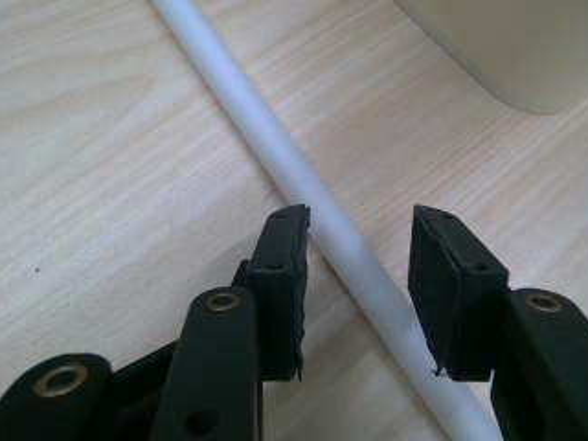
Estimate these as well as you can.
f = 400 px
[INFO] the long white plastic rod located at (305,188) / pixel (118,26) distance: 9.2 centimetres
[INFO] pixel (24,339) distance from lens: 11.1 centimetres
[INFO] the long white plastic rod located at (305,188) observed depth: 12.3 centimetres
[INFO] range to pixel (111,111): 13.5 centimetres
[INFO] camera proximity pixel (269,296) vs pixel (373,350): Pixel (269,296)
